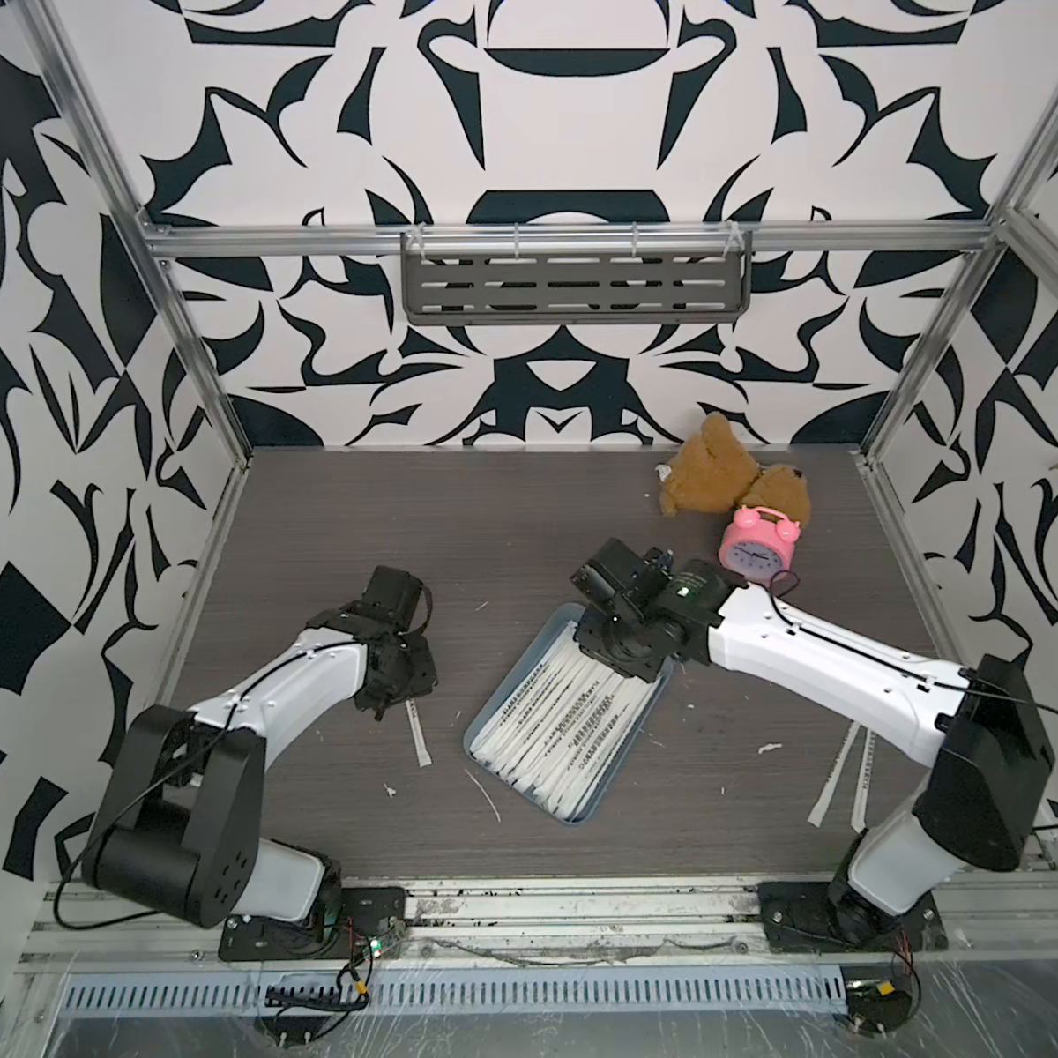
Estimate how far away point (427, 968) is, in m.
0.729
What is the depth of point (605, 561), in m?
0.632
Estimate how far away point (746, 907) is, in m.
0.772
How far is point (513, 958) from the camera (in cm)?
73.6
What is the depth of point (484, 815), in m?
0.833
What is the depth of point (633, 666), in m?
0.736
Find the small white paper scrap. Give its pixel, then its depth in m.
(487, 794), 0.850 m
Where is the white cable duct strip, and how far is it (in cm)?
(373, 992), 71.5 cm
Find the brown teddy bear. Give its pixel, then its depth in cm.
(716, 471), 107.9 cm
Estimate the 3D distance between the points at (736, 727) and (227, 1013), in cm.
67.6
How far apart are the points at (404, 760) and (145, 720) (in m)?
0.460
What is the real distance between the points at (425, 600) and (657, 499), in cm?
48.3
